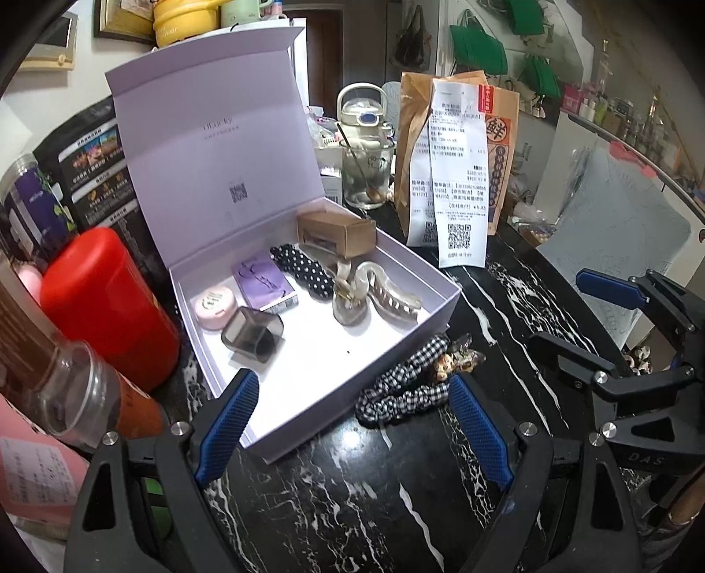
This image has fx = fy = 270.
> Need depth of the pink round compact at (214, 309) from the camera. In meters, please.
0.257 m
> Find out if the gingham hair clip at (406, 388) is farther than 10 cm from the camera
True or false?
true
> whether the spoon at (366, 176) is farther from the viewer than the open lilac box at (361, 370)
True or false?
true
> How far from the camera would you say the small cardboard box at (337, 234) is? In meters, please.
0.278 m
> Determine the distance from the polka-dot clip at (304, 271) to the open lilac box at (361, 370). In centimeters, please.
15.4 cm
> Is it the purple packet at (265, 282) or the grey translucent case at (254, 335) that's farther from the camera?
the purple packet
